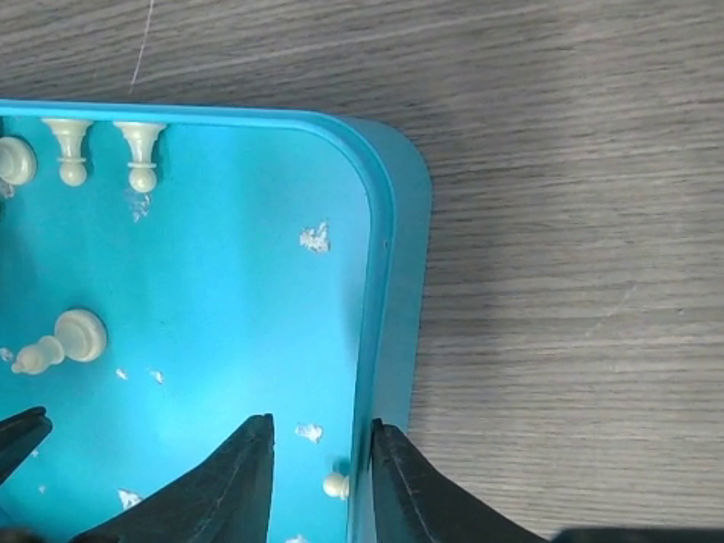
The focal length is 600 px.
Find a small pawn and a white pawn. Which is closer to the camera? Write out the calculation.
Small pawn: at (70, 130), depth ≈ 19.1 cm
White pawn: at (76, 340), depth ≈ 22.0 cm
Compare the depths: 19.1 < 22.0
Answer: small pawn
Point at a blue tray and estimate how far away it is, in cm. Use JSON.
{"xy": [232, 322], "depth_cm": 20.6}
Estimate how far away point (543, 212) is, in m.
0.165
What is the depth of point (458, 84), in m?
0.161
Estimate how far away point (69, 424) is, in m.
0.244
